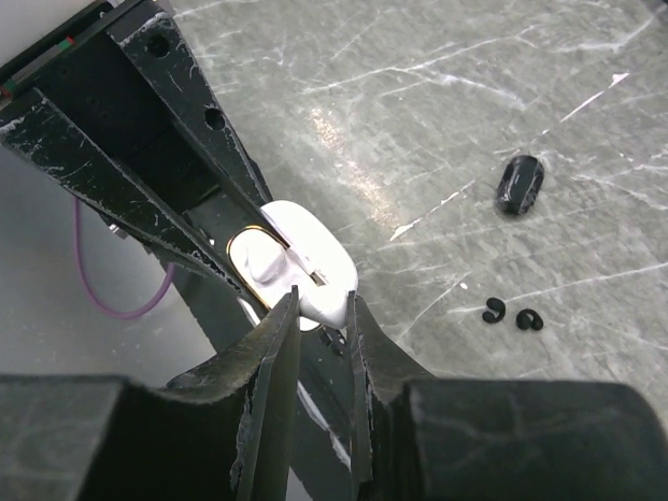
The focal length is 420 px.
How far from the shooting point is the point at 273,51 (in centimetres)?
49.7

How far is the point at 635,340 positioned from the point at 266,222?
0.431 metres

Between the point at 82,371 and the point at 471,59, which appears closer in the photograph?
the point at 82,371

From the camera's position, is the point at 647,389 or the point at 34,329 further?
the point at 34,329

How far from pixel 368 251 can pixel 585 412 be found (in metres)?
0.423

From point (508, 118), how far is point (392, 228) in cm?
18.1

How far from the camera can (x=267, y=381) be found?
0.249ft

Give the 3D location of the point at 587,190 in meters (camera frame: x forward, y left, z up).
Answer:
(0.451, -0.275, 0.065)

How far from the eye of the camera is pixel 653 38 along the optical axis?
1.552 feet

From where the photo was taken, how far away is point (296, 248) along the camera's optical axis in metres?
0.175

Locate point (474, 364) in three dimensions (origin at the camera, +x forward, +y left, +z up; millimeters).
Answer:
(431, -144, -117)

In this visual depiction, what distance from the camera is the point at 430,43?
487 mm

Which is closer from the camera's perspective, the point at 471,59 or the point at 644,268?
the point at 644,268

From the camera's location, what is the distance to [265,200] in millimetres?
186

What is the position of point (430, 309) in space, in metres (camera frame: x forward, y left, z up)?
(0.442, -0.101, -0.061)

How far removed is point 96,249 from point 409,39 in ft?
1.409

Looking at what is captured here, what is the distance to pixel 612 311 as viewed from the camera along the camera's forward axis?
16.97 inches

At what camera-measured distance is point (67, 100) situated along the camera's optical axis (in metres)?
0.156

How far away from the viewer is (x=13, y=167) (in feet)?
1.609

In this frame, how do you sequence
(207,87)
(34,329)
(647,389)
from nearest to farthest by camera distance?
(207,87) → (647,389) → (34,329)

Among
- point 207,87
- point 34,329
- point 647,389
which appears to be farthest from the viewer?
point 34,329

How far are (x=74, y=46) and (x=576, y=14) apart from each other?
540mm

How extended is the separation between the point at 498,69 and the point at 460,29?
0.214ft
